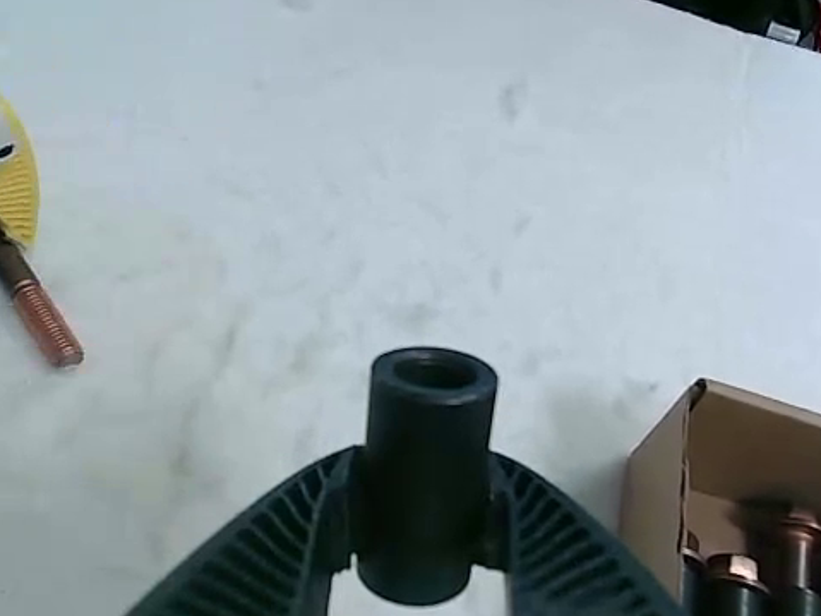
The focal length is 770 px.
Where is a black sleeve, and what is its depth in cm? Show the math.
Pixel: (427, 472)
Edge pixels: (408, 604), (442, 348)
Size in the image = √((442 - 408)² + (604 - 348)²) = 258 px
Actual size ≈ 4.3 cm
Depth = focal length · actual size / size in the image = 770 · 4.3 / 258 = 12.8 cm
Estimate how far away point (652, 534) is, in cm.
21.1
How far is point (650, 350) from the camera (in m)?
0.29
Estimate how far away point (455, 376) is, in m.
0.13
